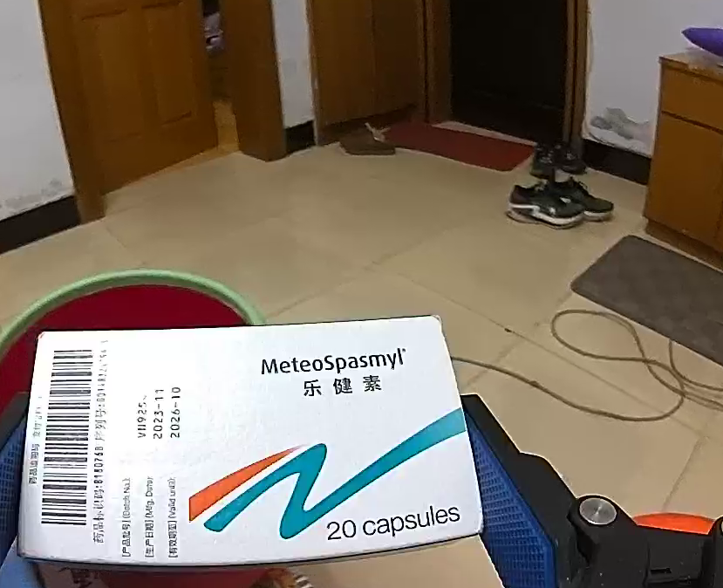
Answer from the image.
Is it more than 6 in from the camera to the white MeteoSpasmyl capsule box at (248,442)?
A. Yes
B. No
B
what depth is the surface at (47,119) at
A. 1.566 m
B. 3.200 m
A
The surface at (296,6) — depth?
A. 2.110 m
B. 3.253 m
A
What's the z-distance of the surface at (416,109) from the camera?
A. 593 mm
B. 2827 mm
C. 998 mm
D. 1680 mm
B
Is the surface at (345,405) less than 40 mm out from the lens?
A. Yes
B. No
B
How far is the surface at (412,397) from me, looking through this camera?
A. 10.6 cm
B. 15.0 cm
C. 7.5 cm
A
